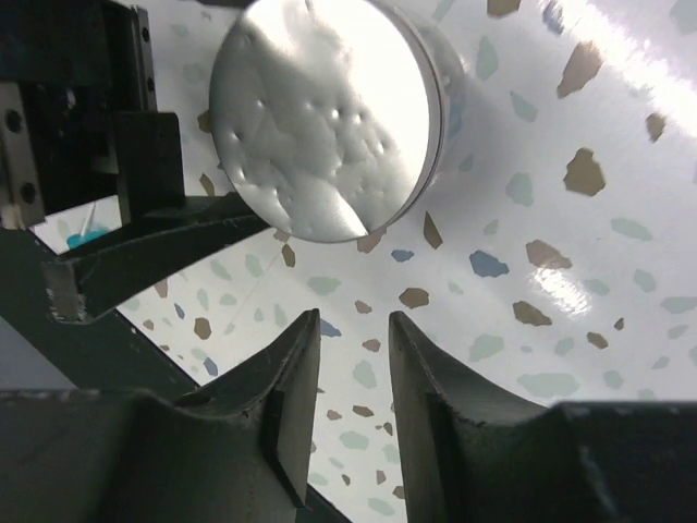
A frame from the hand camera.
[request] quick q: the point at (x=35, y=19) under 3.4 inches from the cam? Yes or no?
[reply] no
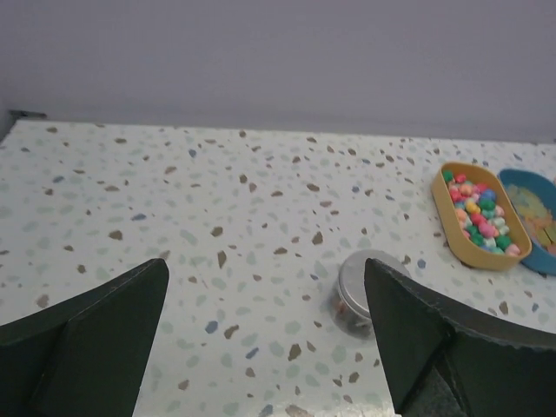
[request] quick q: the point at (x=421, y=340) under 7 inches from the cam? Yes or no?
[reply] yes
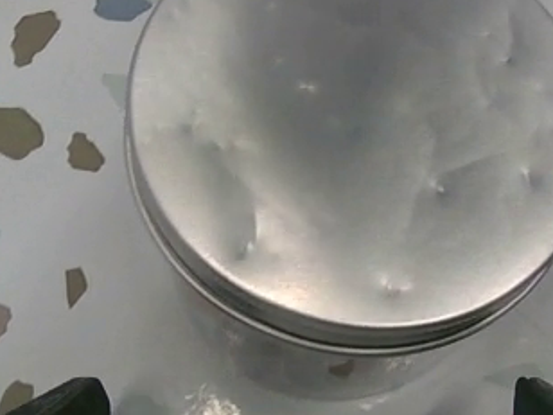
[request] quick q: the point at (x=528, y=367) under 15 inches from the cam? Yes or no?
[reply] yes
